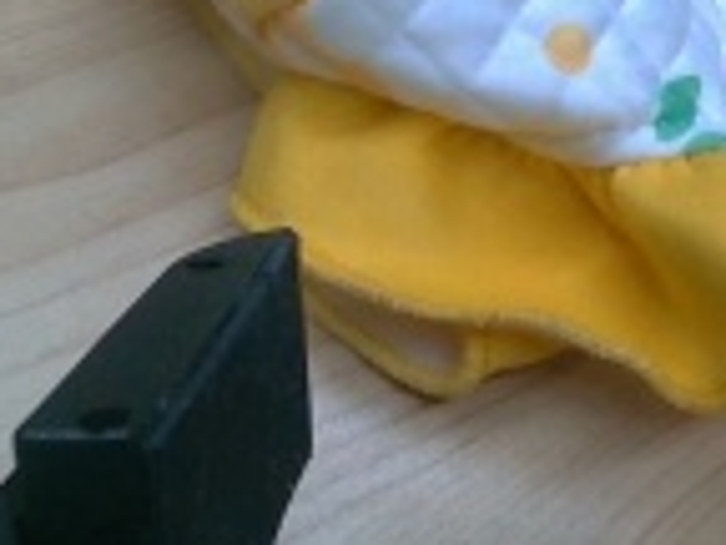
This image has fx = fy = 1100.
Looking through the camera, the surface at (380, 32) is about 137 mm away.
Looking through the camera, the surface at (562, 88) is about 139 mm away.
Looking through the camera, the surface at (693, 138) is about 140 mm away.
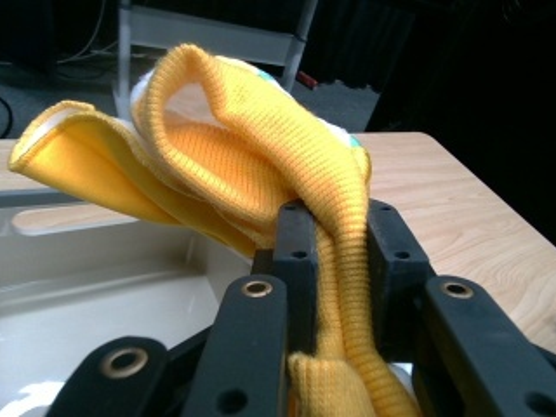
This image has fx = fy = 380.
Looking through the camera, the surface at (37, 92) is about 1521 mm away.
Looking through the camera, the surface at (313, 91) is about 2313 mm away.
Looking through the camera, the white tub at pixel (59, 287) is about 289 mm away.
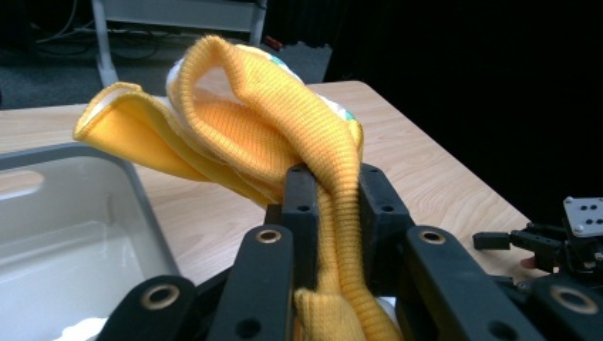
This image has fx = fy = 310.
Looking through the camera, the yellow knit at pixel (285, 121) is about 102 mm away.
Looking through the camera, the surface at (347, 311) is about 76 mm away.
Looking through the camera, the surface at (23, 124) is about 333 mm away.
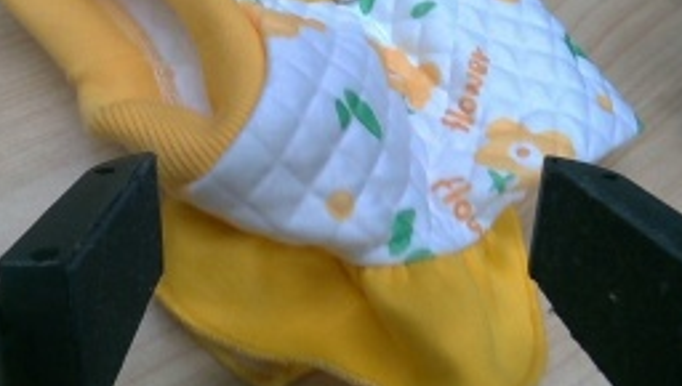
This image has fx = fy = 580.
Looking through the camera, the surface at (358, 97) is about 139 mm away.
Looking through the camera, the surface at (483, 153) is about 159 mm away.
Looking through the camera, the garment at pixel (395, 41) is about 186 mm away.
